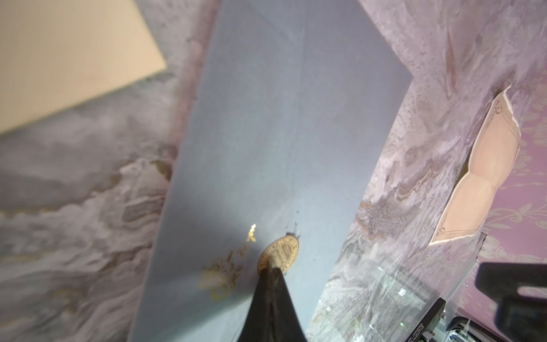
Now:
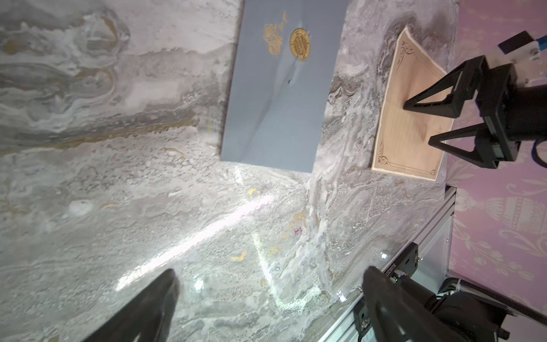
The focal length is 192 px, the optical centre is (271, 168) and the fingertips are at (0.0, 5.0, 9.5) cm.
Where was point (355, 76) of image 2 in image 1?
[446, 153]
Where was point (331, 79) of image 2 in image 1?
[423, 164]
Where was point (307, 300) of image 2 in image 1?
out of view
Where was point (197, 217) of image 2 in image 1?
out of view
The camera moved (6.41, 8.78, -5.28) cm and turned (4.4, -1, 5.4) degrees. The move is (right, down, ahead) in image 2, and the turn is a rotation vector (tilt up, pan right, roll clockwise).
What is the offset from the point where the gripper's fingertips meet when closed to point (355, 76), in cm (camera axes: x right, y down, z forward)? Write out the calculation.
Same point in image 1: (446, 153)
Lens distortion: small
Without the rotation = (446, 153) rotated by (-4.4, 1, -5.4) degrees = (450, 151)
Disparity in x = 450 - 355 = 95 px
Pixels from centre = 450 - 271 = 179 px
Depth = (focal length * move right - pixels from centre * move ahead) / disparity = (192 * 6.41 - 179 * (-5.28)) / 95 = (1230.72 - (-945.12)) / 95 = 2175.84 / 95 = 22.9 cm
Right of the camera: about 10.1 cm
Down from the camera: about -10.3 cm
Offset = (right, down, depth) - fingertips = (10.1, -10.3, 22.9) - (0.0, 5.0, 9.5) = (10.1, -15.3, 13.4) cm
Would closing now pinch that exact spot? no
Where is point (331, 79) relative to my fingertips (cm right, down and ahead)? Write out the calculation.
Same point in image 1: (423, 164)
Lens distortion: small
Without the rotation = (423, 164) rotated by (-4.4, 1, -5.4) degrees = (428, 164)
Disparity in x = 428 - 331 = 97 px
Pixels from centre = 428 - 271 = 157 px
Depth = (focal length * move right - pixels from centre * move ahead) / disparity = (192 * 6.41 - 157 * (-5.28)) / 97 = (1230.72 - (-828.96)) / 97 = 2059.68 / 97 = 21.2 cm
Right of the camera: about 6.7 cm
Down from the camera: about -9.2 cm
Offset = (right, down, depth) - fingertips = (6.7, -9.2, 21.2) - (0.0, 5.0, 9.5) = (6.7, -14.2, 11.7) cm
Would closing now pinch that exact spot? no
